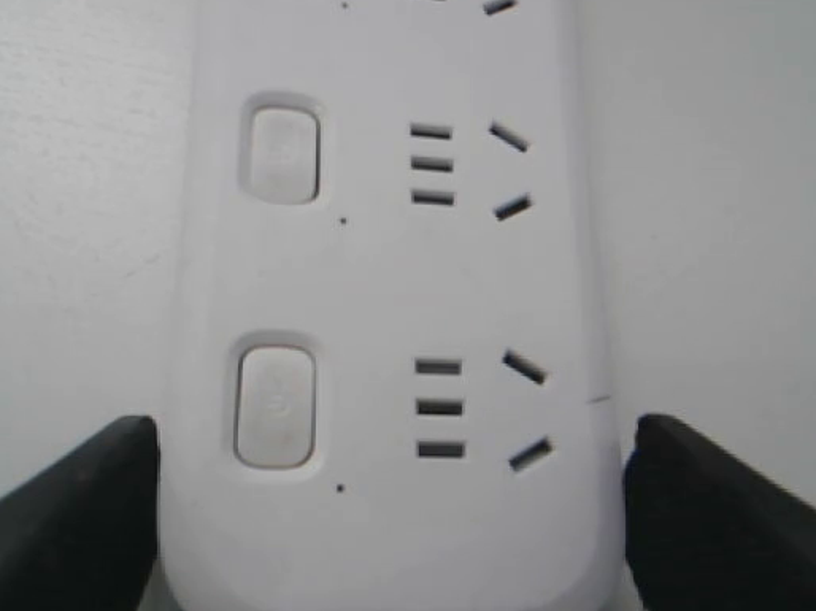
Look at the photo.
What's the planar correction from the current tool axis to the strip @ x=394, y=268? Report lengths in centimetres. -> 0.1 left, then 3.2 up
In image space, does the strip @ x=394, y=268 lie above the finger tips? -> yes
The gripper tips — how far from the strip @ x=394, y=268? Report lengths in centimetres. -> 3.6
